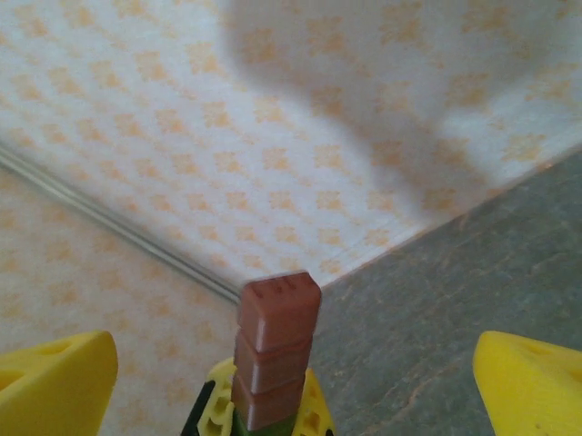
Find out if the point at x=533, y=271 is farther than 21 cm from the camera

yes

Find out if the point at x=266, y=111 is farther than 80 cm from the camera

no

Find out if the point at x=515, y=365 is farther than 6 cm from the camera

yes

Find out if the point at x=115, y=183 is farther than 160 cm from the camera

no

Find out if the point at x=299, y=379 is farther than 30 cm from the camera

no

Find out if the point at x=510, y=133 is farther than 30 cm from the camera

yes

